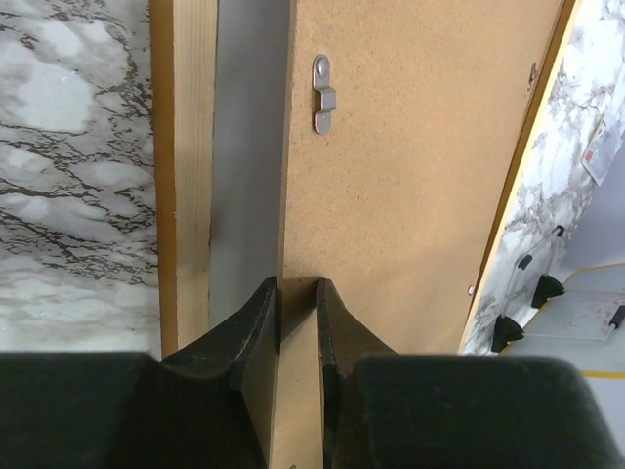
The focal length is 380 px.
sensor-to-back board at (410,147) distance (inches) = 7.1
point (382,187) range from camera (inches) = 6.7
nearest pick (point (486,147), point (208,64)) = point (208,64)
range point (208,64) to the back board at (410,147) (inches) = 3.8
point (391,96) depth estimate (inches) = 6.0
